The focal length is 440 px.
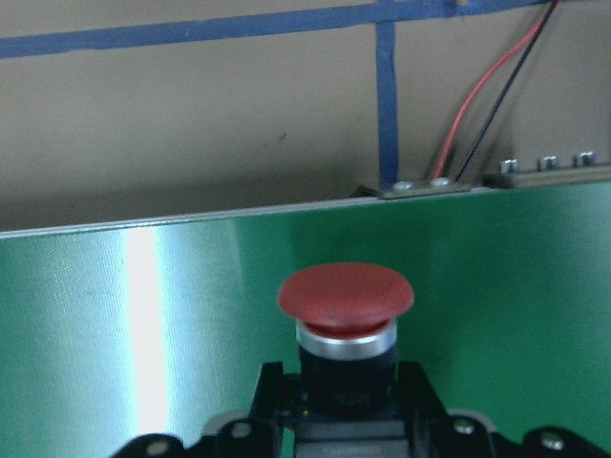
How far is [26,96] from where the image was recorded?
0.235 meters

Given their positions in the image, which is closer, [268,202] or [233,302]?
[233,302]

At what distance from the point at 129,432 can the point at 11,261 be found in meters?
0.086

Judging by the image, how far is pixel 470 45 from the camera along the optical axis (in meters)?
0.223

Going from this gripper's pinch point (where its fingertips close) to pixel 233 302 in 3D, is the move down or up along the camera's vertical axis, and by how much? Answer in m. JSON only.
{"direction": "up", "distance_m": 0.029}

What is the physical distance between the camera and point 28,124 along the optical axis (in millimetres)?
238

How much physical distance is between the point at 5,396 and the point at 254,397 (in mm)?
128

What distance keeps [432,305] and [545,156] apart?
117 millimetres

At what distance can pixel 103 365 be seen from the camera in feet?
0.604

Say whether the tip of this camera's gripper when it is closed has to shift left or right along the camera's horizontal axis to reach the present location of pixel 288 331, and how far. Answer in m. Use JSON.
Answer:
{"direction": "left", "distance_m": 0.019}

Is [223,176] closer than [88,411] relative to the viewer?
No

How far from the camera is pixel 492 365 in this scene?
17.8 cm

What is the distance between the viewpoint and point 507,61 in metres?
0.224

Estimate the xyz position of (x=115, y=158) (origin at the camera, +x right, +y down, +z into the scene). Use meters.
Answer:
(-0.103, -0.039, 0.239)

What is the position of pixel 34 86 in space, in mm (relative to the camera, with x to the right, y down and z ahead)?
(-144, -77, 234)

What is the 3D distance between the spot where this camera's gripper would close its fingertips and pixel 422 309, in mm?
45

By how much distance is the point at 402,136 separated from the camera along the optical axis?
0.761 ft

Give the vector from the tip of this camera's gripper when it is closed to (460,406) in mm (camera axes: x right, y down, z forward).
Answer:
(51, 15, 21)

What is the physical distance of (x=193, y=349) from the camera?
0.181 metres

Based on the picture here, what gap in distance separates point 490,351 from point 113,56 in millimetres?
229

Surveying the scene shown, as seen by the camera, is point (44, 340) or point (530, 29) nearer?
point (44, 340)

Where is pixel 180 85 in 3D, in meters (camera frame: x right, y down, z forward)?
(-0.066, -0.076, 0.231)

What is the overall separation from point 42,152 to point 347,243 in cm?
18.0

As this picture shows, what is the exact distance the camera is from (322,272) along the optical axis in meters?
0.151

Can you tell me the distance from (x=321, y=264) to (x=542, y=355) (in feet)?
0.324
